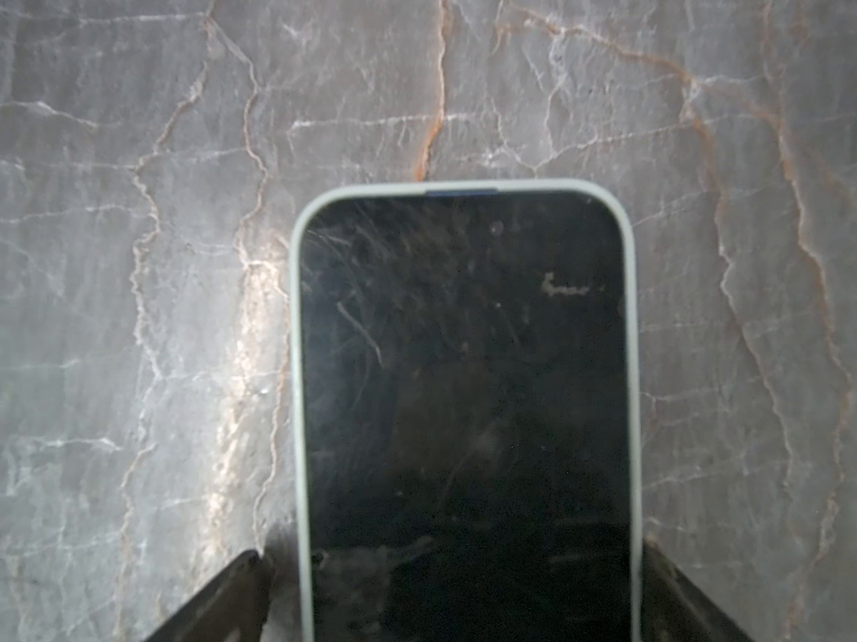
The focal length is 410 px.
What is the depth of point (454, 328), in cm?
9.3
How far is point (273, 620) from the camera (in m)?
0.098
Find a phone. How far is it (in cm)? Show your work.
Pixel: (465, 404)
Edge pixels: (295, 456), (640, 446)
Size in pixels = sqrt((640 - 295)^2 + (456 - 446)^2) = 345 px
Physical size ≈ 8.1 cm
Distance from the camera = focal length * physical size / size in pixels = 410 * 8.1 / 345 = 9.6 cm
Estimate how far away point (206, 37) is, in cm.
9.8
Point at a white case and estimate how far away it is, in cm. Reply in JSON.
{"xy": [297, 372], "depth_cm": 9.5}
